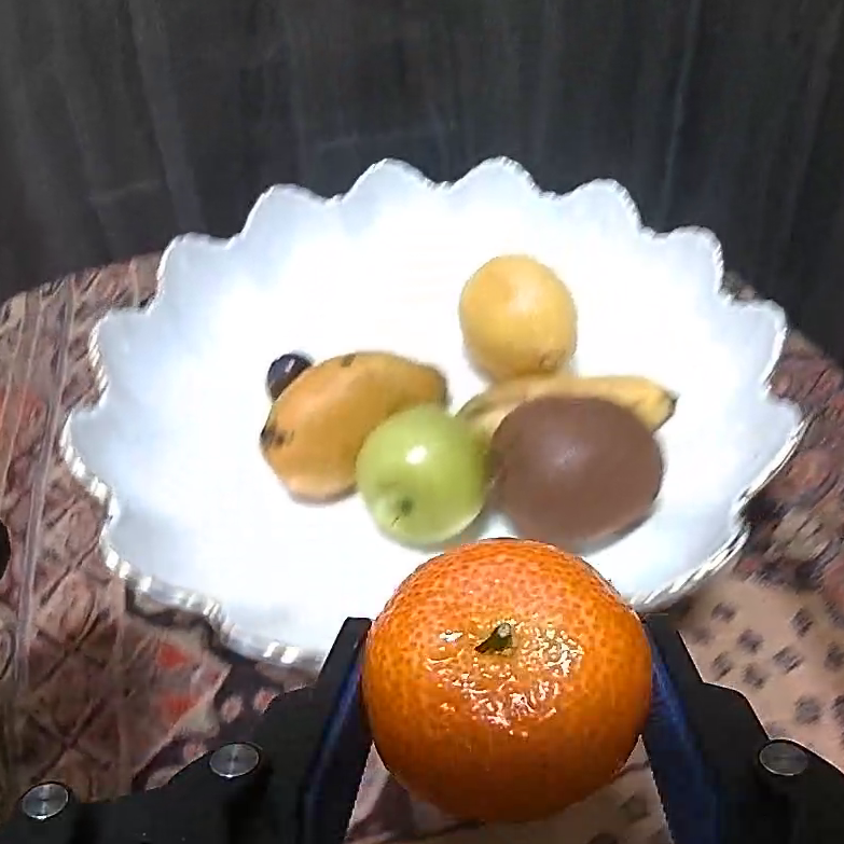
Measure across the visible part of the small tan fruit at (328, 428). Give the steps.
True size: about 6.7 cm
Edge pixels: (278, 476), (405, 357)
Size in the image = sqrt((405 - 278)^2 + (476 - 357)^2) = 174 px
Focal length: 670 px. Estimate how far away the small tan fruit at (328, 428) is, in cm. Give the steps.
Distance = focal length * true size / size in the image = 670 * 6.7 / 174 = 25.8 cm
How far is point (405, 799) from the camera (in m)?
0.193
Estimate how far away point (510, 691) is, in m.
0.087
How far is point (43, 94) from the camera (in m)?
0.352
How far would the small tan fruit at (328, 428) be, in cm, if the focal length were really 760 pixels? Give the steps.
Distance = focal length * true size / size in the image = 760 * 6.7 / 174 = 29.3 cm
